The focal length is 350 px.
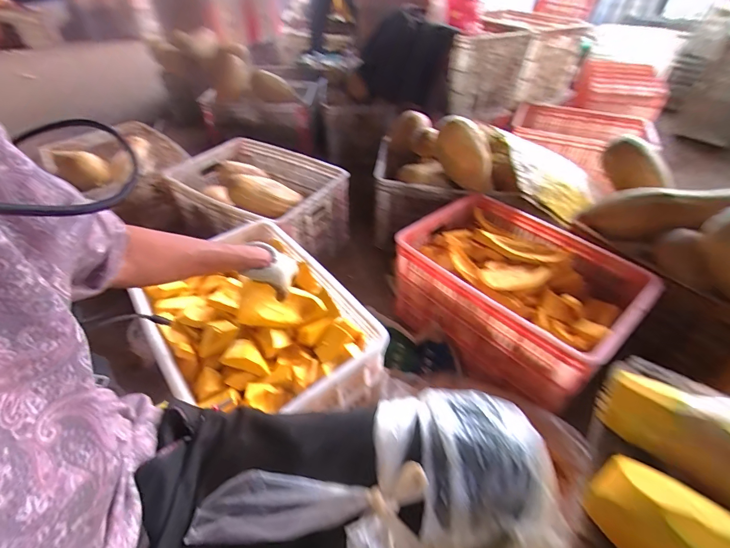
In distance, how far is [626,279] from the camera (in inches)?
31.45

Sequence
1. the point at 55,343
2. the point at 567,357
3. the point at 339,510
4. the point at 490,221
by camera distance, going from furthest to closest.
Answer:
the point at 490,221, the point at 567,357, the point at 339,510, the point at 55,343

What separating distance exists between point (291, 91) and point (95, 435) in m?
1.854

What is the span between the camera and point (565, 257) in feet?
2.803

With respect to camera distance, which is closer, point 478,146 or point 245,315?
point 245,315

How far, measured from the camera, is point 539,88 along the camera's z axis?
1416mm

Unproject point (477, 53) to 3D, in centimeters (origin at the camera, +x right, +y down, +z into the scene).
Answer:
(44.3, -86.9, 138.2)

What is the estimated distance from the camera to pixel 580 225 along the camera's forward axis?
0.906 metres

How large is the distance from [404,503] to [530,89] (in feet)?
5.273

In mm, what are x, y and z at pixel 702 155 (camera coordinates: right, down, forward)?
(1405, -492, 1461)

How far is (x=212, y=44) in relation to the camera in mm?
2172

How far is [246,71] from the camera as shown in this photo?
1.755 m

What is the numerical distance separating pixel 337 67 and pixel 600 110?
123.4cm

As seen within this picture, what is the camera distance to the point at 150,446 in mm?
349

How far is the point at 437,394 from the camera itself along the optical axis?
35.7 centimetres

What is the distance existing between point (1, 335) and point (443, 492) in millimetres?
326

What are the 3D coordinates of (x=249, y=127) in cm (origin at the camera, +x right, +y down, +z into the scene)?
(-55.1, -70.0, 167.5)

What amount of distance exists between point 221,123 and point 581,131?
1586mm

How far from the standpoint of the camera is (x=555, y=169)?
1.236 meters

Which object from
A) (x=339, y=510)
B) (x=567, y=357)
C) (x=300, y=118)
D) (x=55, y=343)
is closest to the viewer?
(x=55, y=343)

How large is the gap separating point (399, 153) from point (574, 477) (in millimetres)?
1024

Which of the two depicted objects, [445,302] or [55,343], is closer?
[55,343]

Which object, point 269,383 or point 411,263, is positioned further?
point 411,263
